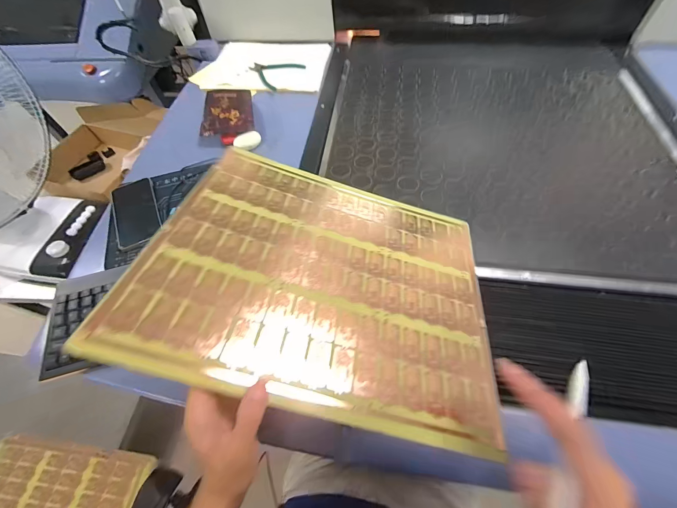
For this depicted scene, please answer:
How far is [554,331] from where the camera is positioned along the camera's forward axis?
1.383ft

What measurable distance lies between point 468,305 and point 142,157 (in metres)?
0.713

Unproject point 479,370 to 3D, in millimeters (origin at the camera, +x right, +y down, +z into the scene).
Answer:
(165, 136, 340)

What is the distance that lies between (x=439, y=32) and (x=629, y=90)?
0.477 m

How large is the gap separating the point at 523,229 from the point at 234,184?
1.558 ft

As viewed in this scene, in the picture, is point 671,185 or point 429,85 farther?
point 429,85

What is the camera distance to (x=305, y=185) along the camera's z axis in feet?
1.504

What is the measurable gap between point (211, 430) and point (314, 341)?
0.382 feet

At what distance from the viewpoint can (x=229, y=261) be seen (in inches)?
13.21

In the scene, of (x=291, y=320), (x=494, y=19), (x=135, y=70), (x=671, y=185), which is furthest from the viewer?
(x=135, y=70)

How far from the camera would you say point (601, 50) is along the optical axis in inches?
29.69

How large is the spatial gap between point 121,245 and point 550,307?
0.701 m

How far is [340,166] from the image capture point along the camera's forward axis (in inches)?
23.32

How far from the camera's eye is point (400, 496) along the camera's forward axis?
18.39 inches

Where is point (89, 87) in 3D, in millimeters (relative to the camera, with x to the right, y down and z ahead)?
(-1015, -677, 1187)

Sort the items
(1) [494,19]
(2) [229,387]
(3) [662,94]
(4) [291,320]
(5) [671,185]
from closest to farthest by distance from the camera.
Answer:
1. (2) [229,387]
2. (4) [291,320]
3. (5) [671,185]
4. (3) [662,94]
5. (1) [494,19]

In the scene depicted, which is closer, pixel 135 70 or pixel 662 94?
pixel 662 94

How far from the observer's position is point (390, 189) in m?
0.548

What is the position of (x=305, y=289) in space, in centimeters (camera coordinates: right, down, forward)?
(-3.9, 4.2, 34.2)

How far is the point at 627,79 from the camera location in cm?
68.8

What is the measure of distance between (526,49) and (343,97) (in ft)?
1.670

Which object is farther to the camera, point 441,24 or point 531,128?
point 441,24

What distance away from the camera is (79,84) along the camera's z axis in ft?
3.797
